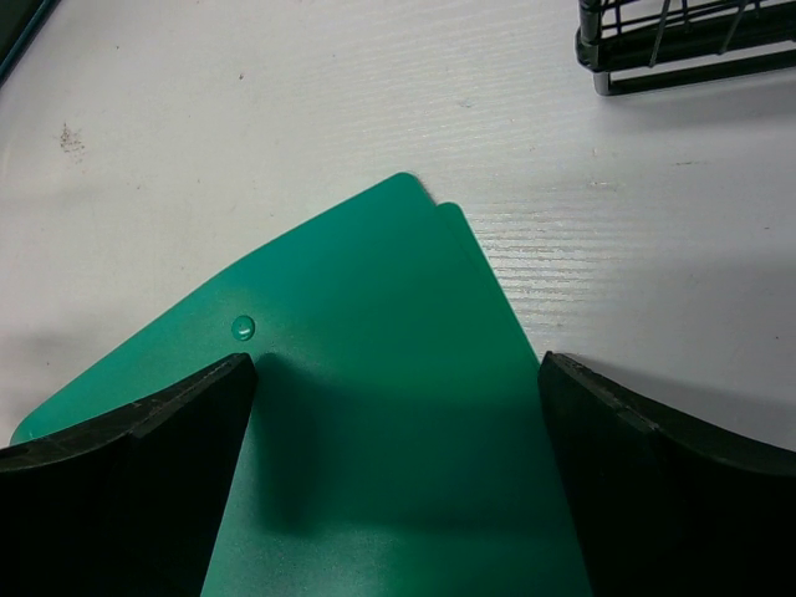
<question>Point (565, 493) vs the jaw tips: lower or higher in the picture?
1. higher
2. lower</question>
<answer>2. lower</answer>
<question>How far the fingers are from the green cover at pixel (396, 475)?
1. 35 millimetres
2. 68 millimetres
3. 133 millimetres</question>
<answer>1. 35 millimetres</answer>
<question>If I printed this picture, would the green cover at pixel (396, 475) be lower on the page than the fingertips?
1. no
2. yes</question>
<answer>2. yes</answer>
